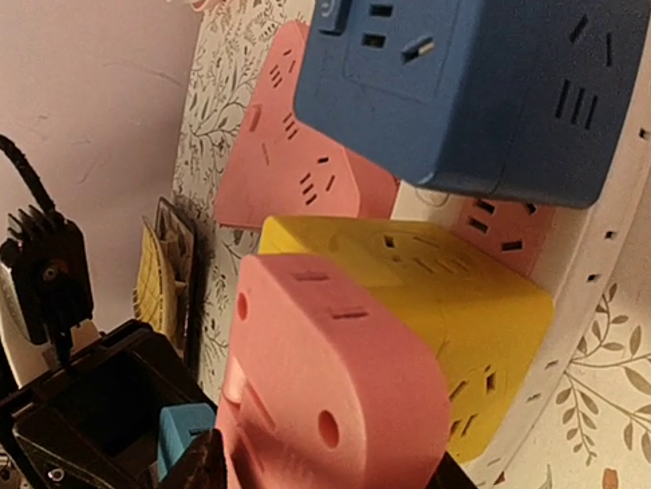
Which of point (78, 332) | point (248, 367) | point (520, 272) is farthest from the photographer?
point (78, 332)

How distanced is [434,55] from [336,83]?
0.028m

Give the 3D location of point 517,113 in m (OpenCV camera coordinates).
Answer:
(0.033, -0.022, 0.071)

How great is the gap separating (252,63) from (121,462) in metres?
0.328

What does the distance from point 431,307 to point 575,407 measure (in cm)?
8.6

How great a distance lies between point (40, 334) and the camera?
16.3 centimetres

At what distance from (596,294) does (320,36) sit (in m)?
0.107

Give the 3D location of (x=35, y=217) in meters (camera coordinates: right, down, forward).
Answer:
(-0.111, -0.009, 0.151)

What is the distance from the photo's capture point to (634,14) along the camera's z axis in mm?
78

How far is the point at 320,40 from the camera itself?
0.320 ft

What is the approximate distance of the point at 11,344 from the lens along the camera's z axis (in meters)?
0.170

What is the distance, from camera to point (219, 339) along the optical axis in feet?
1.383

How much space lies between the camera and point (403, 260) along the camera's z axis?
104 millimetres

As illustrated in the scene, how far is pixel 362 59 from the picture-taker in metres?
0.085

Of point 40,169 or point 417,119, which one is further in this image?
point 40,169

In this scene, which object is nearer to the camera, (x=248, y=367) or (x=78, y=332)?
(x=248, y=367)

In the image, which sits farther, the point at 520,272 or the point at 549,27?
the point at 520,272

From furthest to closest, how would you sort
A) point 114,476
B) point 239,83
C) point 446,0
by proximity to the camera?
point 239,83, point 114,476, point 446,0

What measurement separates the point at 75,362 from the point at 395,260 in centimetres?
16.7

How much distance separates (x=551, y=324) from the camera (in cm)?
11.1

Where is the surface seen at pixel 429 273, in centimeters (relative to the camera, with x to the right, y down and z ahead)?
(2.3, 0.7, 10.1)

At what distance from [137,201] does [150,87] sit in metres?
0.176

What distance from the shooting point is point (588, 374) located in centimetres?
12.7
